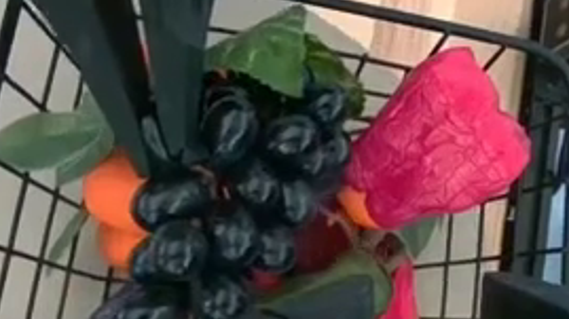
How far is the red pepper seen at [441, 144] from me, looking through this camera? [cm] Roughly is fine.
26
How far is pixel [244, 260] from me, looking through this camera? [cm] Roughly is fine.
24
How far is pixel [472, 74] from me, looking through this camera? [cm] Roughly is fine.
26
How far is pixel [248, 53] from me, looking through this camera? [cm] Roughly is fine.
25
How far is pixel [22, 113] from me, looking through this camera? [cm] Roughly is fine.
38
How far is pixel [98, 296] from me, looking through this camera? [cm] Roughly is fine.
36
